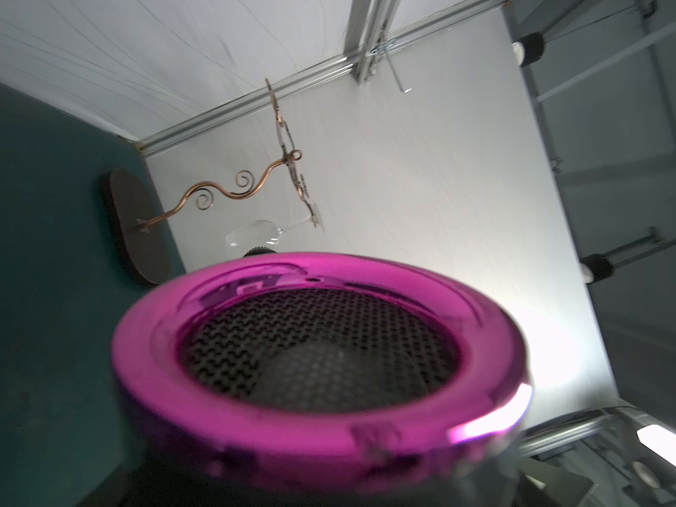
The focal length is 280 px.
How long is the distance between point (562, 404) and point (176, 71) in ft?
3.831

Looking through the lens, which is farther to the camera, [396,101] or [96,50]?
[396,101]

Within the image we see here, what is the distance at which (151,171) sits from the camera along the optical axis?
67.8cm

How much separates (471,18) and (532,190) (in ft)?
1.403

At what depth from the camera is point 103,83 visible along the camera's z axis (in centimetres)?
42.8

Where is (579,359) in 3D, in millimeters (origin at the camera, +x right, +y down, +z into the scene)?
(628, 260, 816)

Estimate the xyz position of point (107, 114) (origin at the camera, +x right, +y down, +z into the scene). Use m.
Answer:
(-0.443, -0.250, 0.500)

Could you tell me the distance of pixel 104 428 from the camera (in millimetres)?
330

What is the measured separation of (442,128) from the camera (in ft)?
2.422

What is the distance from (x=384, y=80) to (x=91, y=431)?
0.832 metres

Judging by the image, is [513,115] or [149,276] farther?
[513,115]

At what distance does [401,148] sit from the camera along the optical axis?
0.735m

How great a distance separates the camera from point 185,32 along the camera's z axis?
408 millimetres

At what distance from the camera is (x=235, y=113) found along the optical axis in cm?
67.1

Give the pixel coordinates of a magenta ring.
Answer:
(264, 429)

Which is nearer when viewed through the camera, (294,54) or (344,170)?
(294,54)

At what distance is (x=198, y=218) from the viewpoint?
0.703 meters

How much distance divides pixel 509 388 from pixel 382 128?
0.737 meters
